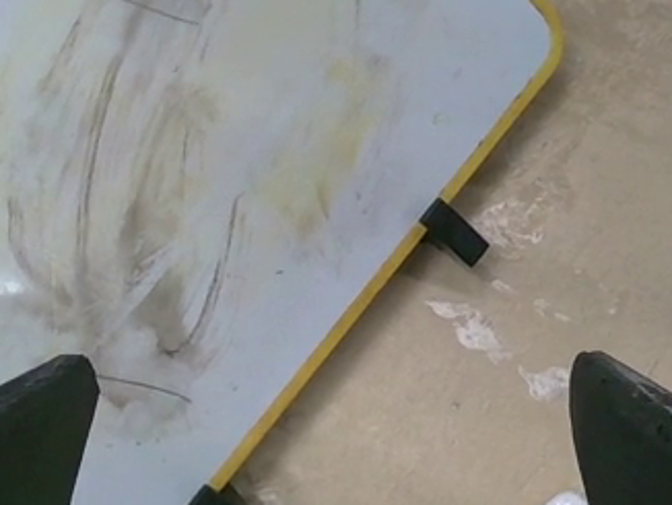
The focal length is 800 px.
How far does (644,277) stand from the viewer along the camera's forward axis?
1.105 ft

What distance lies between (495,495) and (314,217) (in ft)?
0.443

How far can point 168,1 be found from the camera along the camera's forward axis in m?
0.304

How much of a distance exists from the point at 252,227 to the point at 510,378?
125 mm

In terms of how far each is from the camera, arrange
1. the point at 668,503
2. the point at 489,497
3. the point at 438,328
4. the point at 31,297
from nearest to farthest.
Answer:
the point at 668,503, the point at 31,297, the point at 489,497, the point at 438,328

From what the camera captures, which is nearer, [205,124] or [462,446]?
[205,124]

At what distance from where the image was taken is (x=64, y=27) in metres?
0.295

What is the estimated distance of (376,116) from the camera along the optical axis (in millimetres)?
330

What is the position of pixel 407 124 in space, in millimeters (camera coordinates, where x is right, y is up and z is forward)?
(30, 53, 333)

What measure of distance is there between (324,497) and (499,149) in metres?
0.173

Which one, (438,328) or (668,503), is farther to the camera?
(438,328)

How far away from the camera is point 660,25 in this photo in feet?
1.210

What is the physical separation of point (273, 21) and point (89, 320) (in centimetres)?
13.5

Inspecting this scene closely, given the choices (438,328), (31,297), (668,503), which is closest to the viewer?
(668,503)

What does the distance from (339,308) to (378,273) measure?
22 millimetres

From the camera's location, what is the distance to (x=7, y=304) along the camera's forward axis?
11.74 inches

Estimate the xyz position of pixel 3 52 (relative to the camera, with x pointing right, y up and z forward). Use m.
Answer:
(-0.119, 0.072, 0.291)

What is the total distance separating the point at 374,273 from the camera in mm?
335

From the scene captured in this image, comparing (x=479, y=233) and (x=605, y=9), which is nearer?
(x=479, y=233)

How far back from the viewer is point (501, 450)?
330 mm

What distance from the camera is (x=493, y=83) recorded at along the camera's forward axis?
1.122 ft

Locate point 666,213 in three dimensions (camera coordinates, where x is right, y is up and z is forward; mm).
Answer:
(145, 17, 343)

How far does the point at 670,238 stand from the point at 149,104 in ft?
0.733
